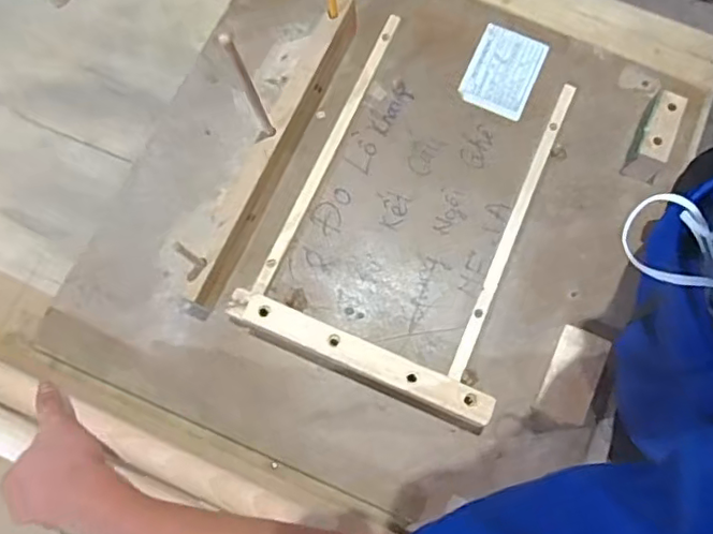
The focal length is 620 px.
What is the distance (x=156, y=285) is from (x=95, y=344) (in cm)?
8.3

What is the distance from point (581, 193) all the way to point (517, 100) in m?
0.130

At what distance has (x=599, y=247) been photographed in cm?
65.2

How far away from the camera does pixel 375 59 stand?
0.714m

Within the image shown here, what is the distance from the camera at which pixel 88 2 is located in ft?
2.515

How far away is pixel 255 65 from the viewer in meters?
0.724

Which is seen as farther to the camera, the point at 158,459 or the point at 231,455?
the point at 231,455

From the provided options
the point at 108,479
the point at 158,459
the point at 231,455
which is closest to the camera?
the point at 108,479

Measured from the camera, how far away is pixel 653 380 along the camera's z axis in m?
0.454

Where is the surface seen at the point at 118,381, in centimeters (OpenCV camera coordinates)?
(-23.6, 11.4, 63.7)

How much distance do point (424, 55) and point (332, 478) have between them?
0.477 meters

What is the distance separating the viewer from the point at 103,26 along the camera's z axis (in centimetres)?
75.8

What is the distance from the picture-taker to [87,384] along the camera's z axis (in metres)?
0.640

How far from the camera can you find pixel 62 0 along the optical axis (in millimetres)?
769

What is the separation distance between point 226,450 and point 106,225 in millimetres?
273

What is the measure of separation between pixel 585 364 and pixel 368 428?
22.3 cm

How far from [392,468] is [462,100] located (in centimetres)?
41.0

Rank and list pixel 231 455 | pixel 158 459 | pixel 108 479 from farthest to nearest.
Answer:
pixel 231 455, pixel 158 459, pixel 108 479

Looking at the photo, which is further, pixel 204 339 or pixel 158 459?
pixel 204 339

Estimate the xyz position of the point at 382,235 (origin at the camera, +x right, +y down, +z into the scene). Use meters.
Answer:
(0.029, -0.034, 0.670)

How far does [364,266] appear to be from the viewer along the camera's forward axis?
66.0cm

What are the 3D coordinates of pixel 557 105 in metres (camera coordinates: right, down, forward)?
(0.228, -0.183, 0.693)

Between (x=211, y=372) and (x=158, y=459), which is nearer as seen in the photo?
(x=158, y=459)
